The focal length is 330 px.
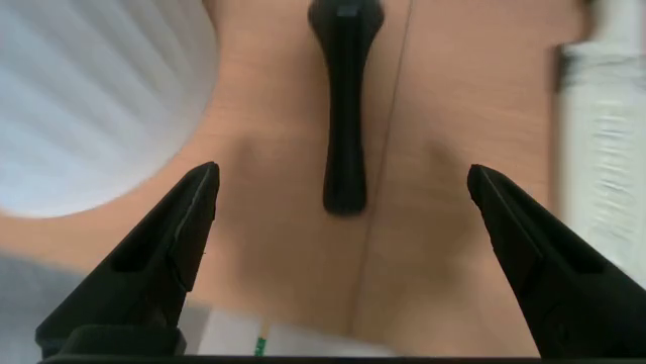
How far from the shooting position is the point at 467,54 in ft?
0.732

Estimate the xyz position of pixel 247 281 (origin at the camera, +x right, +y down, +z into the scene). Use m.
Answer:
(-0.038, 0.052, 0.170)

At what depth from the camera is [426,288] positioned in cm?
16.6

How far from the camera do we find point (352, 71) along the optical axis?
186mm

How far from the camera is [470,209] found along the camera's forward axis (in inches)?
7.13

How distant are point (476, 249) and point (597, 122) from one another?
0.352 feet

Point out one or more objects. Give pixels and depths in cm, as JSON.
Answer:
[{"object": "white-handled utensil", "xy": [606, 152], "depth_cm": 18.7}, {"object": "holder", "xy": [92, 91], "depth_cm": 13.5}]

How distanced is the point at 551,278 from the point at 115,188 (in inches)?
7.81

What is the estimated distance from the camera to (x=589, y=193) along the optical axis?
177 mm

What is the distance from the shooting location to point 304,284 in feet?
0.553

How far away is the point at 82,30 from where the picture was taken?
0.118 metres

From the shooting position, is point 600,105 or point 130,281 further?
point 600,105

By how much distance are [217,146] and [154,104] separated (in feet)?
0.132

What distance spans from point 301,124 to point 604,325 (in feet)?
0.536

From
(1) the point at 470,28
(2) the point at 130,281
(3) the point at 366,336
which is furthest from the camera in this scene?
(1) the point at 470,28

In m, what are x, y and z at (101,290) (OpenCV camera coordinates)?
(-0.046, 0.023, 0.069)

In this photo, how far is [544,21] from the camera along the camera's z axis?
0.224m

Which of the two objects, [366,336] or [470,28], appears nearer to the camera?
[366,336]
